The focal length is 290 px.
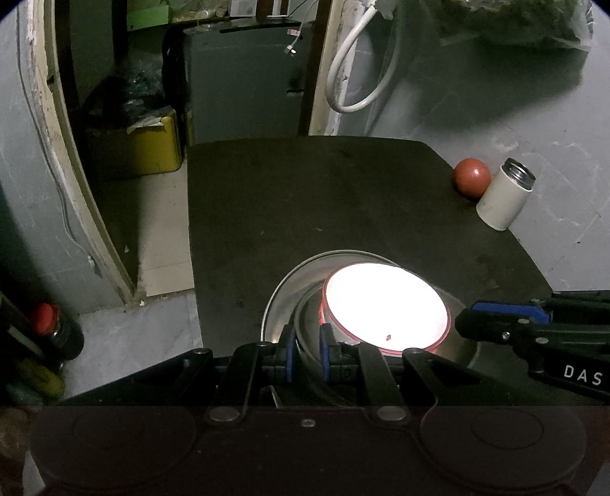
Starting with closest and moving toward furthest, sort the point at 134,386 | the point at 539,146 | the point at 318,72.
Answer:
the point at 134,386
the point at 539,146
the point at 318,72

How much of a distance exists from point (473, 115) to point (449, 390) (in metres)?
0.531

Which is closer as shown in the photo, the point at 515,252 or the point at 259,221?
the point at 259,221

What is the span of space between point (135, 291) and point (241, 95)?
85.2 cm

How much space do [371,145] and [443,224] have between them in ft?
0.686

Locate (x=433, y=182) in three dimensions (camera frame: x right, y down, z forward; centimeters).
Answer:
(20.8, -13.4, 43.8)

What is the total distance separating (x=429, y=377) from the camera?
0.243 feet

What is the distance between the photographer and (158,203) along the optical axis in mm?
1313

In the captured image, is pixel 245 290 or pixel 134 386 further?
pixel 245 290

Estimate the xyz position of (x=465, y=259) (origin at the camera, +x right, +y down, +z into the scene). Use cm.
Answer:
(20.1, -0.3, 33.3)

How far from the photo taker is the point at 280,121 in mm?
1006

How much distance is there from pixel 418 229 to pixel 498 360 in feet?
0.636

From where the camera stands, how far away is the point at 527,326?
0.124 meters

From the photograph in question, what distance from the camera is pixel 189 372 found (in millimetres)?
78

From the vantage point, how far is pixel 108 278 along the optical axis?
32.62 inches

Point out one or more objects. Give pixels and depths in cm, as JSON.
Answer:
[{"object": "flask", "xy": [503, 198], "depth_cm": 35.5}, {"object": "table", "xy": [324, 198], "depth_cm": 35.9}]

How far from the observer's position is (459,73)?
1.318 ft

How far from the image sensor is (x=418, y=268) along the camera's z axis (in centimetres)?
31.0
